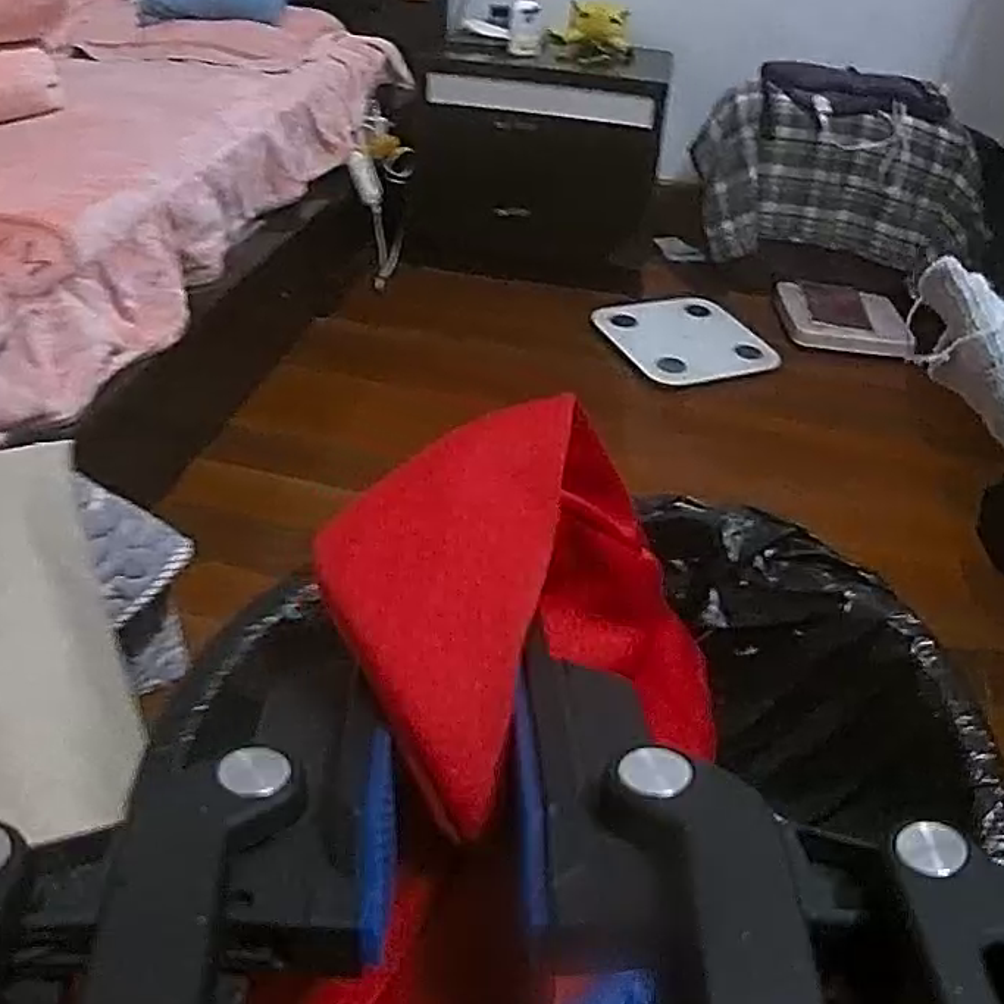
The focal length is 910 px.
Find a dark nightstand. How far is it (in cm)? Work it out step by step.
Location: (537, 152)
Edge pixels: (417, 154), (656, 164)
Span in pixels = √((656 - 417)² + (164 - 154)²) = 239 px
Actual span ≈ 48.9 cm
Depth = focal length × actual span / span in pixels = 910 × 48.9 / 239 = 186.2 cm
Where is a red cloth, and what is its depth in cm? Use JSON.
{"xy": [504, 524], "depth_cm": 10.7}
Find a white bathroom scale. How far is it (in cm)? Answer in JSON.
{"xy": [684, 338], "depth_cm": 169.9}
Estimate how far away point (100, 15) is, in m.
1.953
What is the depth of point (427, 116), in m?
1.795
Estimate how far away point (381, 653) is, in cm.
9.2
